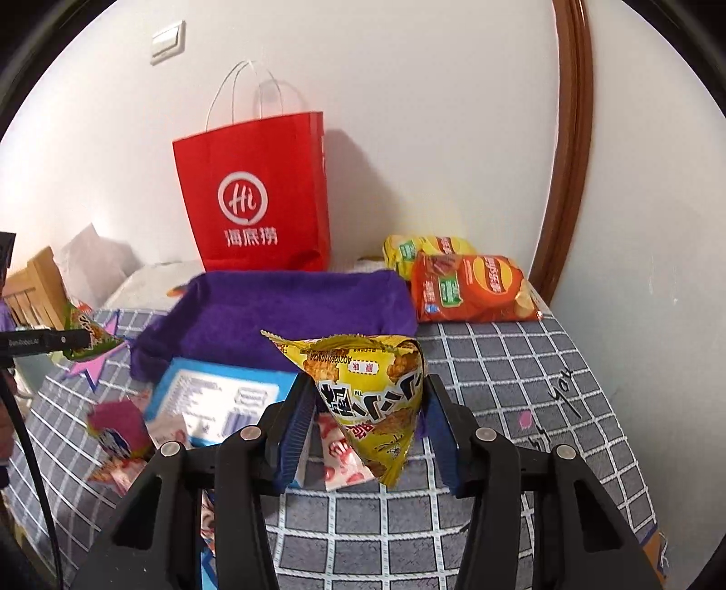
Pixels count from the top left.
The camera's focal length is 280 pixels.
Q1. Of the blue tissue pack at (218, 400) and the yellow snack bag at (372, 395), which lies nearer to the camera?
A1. The yellow snack bag

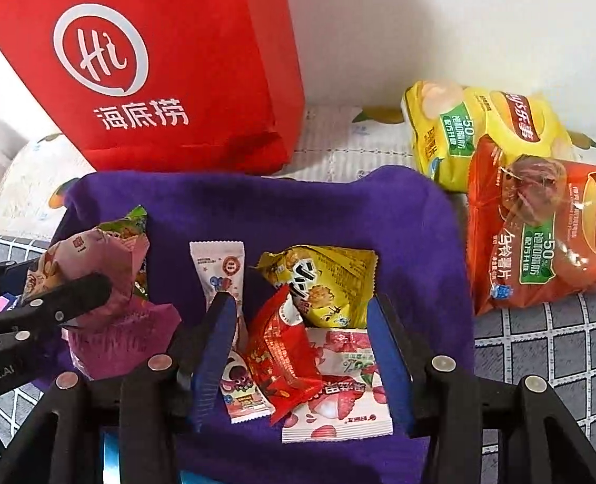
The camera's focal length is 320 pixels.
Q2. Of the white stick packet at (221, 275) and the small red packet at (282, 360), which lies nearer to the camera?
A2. The small red packet

